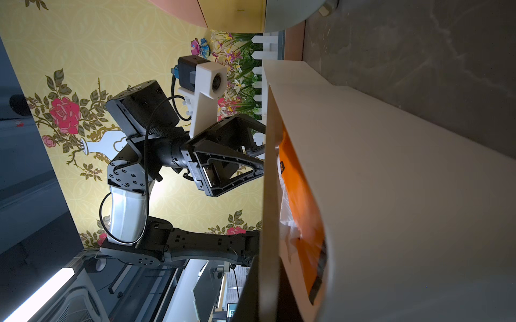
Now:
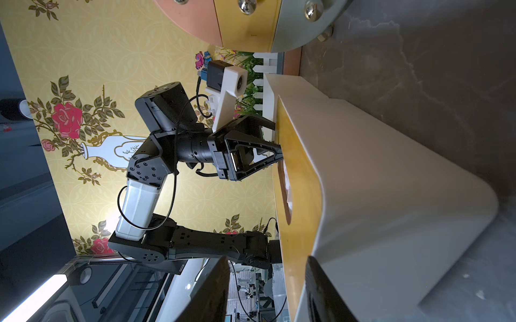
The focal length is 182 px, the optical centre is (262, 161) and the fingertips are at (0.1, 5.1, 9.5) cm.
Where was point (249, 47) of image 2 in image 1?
[242, 29]
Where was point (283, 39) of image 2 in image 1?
[276, 19]
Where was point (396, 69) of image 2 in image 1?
[422, 41]
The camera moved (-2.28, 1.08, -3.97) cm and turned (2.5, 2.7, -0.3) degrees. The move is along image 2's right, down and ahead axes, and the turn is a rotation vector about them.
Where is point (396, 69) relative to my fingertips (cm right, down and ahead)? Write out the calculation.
In image 1: (422, 41)
Lens distortion: small
Corrected for the turn = (422, 41) rotated by (-2.5, -2.7, 0.3) degrees = (404, 57)
Parallax in y = 57 - 69 = -12 px
Pixels from centre = 57 - 161 = -104 px
Depth = (focal length * move down - pixels from centre * move ahead) / parallax = (182 * 1.08 - (-104) * (-3.97)) / (-12) = (196.56 - 412.88) / (-12) = -216.32 / (-12) = 18.0 cm
Right of the camera: about 13.2 cm
Down from the camera: about -8.5 cm
From the fingertips = (right, down, depth) - fingertips = (13.2, -8.5, 18.0) - (0.1, 5.1, 9.5) = (13.1, -13.6, 8.5) cm
Is that point where the fingertips would close? no
